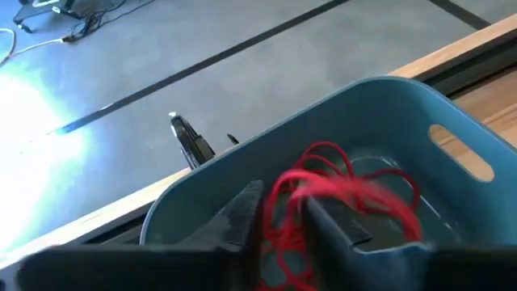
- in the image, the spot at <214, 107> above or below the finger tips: above
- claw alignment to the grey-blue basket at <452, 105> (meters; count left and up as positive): [-0.076, 0.034]
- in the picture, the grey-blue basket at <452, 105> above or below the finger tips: above
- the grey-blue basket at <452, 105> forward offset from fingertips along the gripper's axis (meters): 0.019
